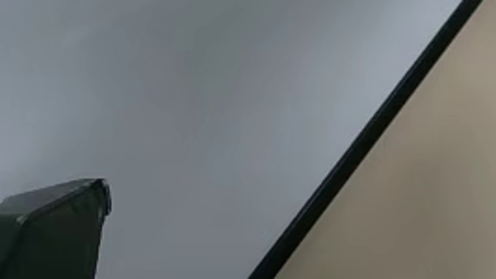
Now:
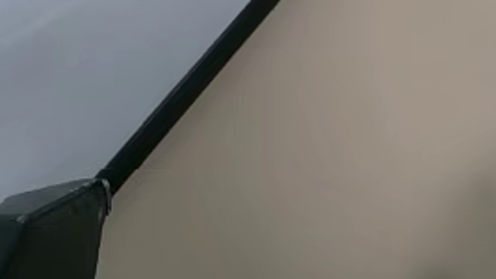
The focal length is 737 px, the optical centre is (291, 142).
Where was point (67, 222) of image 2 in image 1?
on the gripper
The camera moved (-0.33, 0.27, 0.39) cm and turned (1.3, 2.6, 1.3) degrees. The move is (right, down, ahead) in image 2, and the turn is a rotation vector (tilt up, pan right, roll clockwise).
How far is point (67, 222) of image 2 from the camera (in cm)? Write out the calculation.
Same point in image 1: it moves with the camera, so can't triangulate
Depth ≈ 8.7 cm
